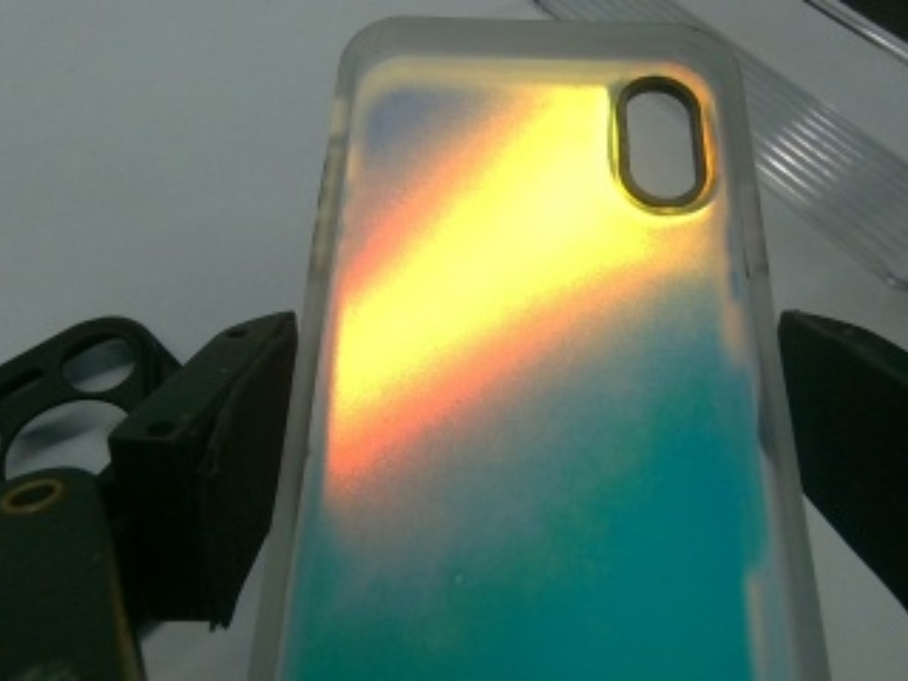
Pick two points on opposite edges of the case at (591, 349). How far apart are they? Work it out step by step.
True size ≈ 6.5 cm
Opposite edges: (301, 348), (772, 351)
Size in the image = √((772 − 301)² + (351 − 348)²) = 471 px
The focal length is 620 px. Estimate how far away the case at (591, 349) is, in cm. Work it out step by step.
Distance from the camera = focal length × true size ÷ size in the image = 620 × 6.5 ÷ 471 = 8.6 cm
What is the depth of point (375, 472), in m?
0.08
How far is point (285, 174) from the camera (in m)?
0.23
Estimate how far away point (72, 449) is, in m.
0.16
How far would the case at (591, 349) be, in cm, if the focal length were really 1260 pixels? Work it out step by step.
Distance from the camera = focal length × true size ÷ size in the image = 1260 × 6.5 ÷ 471 = 17.4 cm
